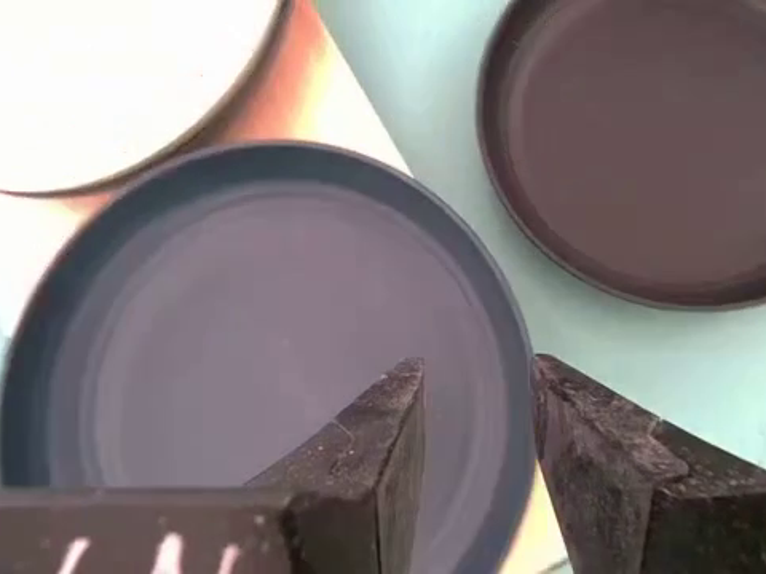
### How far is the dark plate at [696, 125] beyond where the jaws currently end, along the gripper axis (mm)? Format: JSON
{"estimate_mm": 171}

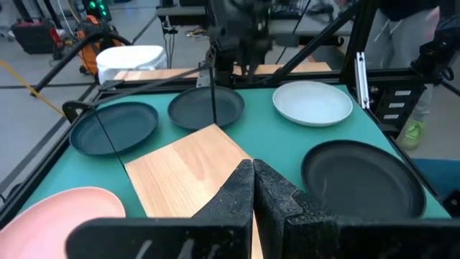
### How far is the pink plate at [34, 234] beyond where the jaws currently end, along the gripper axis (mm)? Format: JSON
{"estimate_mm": 186}

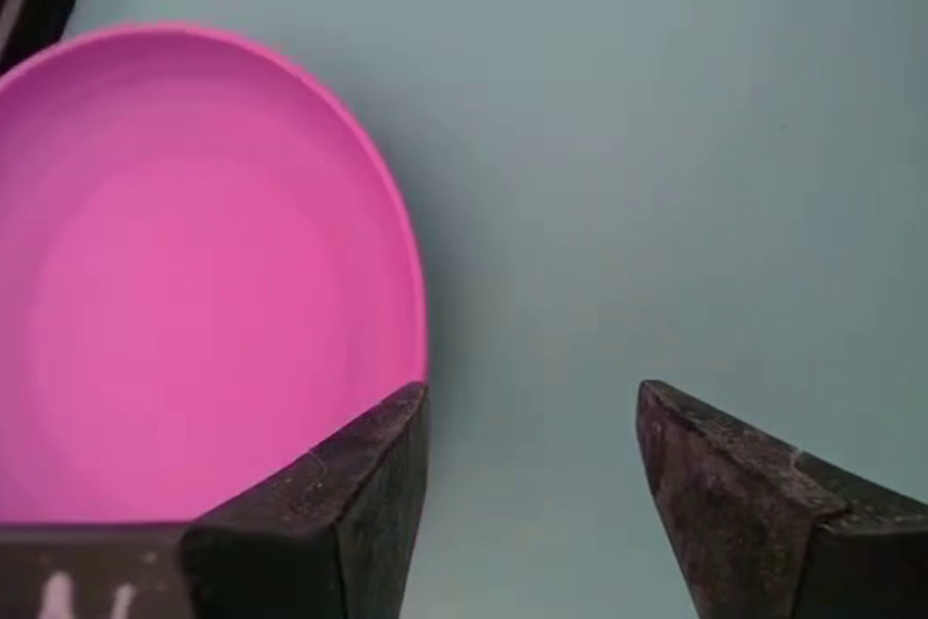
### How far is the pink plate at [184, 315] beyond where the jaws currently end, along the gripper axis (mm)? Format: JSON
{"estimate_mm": 74}

